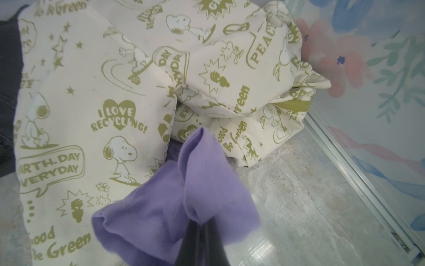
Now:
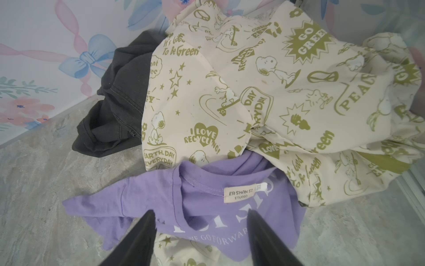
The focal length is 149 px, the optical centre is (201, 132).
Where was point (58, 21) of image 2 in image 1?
out of view
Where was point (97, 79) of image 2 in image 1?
out of view
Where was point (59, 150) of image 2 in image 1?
out of view
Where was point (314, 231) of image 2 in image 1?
[260, 199]
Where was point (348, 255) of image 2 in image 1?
[289, 211]
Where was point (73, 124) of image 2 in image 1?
out of view
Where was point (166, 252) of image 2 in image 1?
out of view
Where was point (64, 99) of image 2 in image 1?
out of view
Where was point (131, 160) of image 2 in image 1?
hidden
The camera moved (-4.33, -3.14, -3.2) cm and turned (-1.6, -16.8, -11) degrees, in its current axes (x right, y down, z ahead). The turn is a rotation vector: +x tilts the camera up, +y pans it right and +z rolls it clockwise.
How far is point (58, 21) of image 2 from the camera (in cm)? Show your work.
Match in image 1: out of view, so can't triangulate
Estimated depth ≈ 26.9 cm
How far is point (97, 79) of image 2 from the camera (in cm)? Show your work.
Match in image 1: out of view, so can't triangulate
Estimated depth ≈ 40.2 cm
